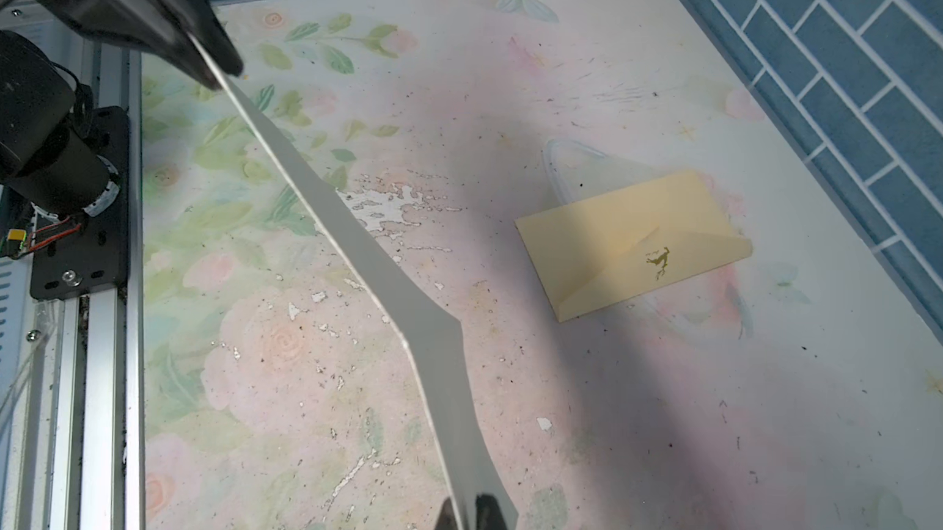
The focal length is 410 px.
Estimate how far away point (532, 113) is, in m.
0.486
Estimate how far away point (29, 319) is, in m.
0.349
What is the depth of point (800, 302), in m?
0.411
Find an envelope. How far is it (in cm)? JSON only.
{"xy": [627, 241], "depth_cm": 42.6}
